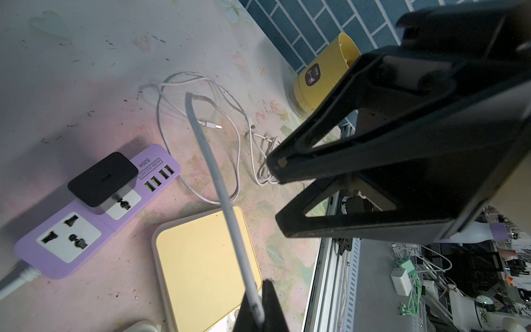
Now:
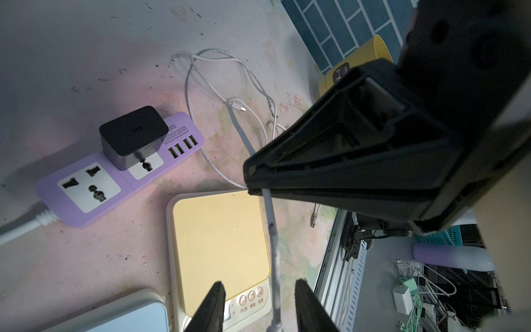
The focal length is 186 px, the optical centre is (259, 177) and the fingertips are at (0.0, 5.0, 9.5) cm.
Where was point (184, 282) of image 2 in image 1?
[175, 309]
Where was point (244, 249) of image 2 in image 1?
[233, 266]
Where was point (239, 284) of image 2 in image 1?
[232, 300]
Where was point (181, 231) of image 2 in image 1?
[166, 261]
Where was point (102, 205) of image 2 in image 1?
[84, 252]
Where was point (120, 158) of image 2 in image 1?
[92, 208]
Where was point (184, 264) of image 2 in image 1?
[173, 292]
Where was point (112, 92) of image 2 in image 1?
[82, 136]
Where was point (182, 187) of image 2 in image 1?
[165, 216]
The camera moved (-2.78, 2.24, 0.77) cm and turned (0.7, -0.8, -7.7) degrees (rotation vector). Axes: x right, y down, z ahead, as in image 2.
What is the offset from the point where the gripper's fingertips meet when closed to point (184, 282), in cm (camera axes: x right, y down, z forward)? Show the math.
Match in image 1: (175, 309)
Lens distortion: small, but non-square pixels can throw off triangulation
Depth ≈ 20.1 cm
Right of the camera ≈ -8.1 cm
Down from the camera ≈ 10.5 cm
Offset = (right, down, depth) - fingertips = (-8.1, 10.5, 20.1) - (0.0, 5.0, 9.5) = (-8.1, 5.5, 10.6) cm
Would closing now pinch that exact spot? no
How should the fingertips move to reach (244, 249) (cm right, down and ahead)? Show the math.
Match in image 1: (233, 266)
Lens distortion: small
With the camera's turn undone = (233, 266) rotated by (-0.7, 0.8, 7.7) degrees = (224, 264)
Parallax in x = 224 - 244 = -20 px
Pixels from centre = 224 - 259 = -35 px
Depth = (focal length · move right - pixels from centre · move ahead) / parallax = (186 · (-2.78) - (-35) · 0.77) / (-20) = (-517.08 - (-26.95)) / (-20) = -490.13 / (-20) = 24.5 cm
Right of the camera ≈ -2.0 cm
Down from the camera ≈ 8.9 cm
Offset = (right, down, depth) - fingertips = (-2.0, 8.9, 24.5) - (0.0, 5.0, 9.5) = (-2.0, 3.9, 15.0) cm
Would closing now pinch that exact spot? no
